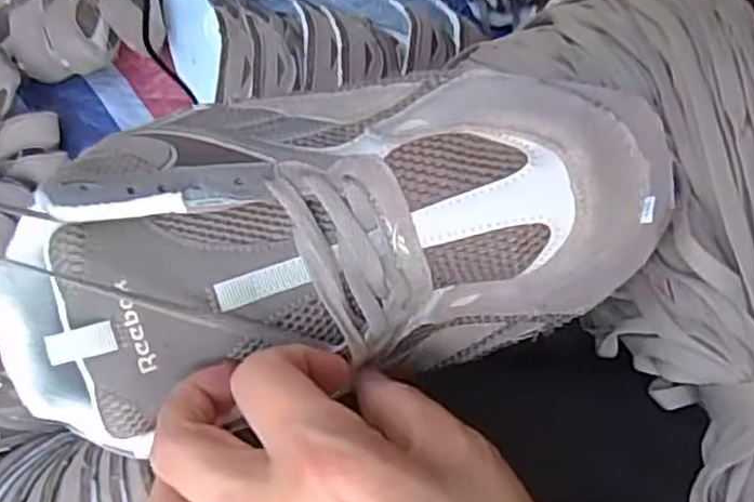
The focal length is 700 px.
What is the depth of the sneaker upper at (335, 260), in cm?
27.7
